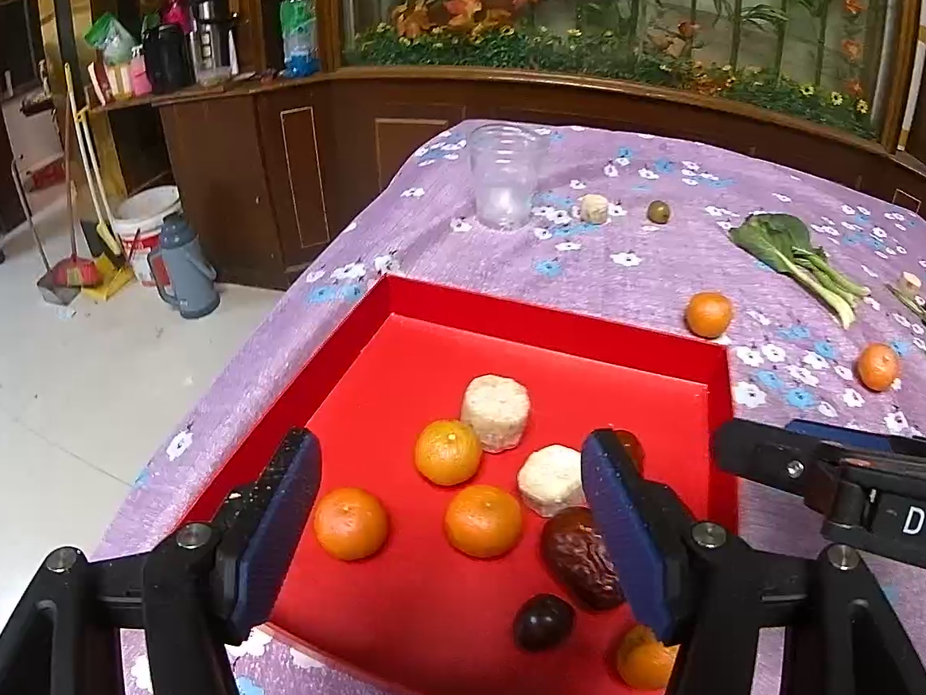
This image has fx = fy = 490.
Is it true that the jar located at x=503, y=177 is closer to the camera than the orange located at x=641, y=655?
no
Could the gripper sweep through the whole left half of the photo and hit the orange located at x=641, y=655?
no
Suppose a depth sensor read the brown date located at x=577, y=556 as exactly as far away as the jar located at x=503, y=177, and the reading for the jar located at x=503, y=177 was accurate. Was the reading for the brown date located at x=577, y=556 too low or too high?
too high
